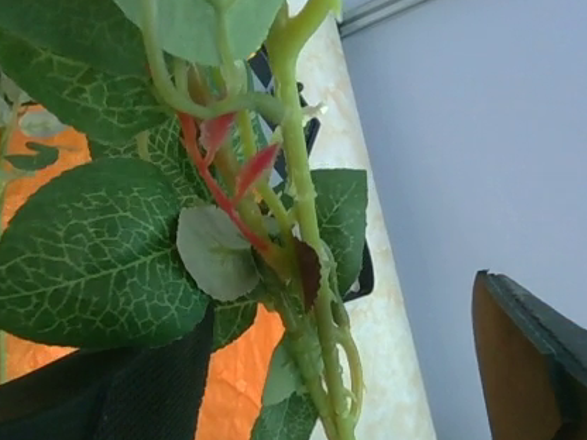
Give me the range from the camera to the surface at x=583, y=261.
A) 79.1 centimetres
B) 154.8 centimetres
A

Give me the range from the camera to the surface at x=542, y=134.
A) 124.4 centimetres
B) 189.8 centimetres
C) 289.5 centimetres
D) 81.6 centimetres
D

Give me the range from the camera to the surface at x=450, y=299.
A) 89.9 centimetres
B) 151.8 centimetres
A

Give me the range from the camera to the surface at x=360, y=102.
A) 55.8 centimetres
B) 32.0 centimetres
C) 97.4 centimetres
C

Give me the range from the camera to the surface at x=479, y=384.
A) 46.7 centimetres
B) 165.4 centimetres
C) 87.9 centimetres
C

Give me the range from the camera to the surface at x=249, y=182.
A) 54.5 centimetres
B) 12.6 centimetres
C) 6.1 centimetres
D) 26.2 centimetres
B

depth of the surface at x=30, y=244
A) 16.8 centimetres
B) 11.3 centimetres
B

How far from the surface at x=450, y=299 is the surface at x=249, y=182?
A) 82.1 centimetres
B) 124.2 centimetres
A

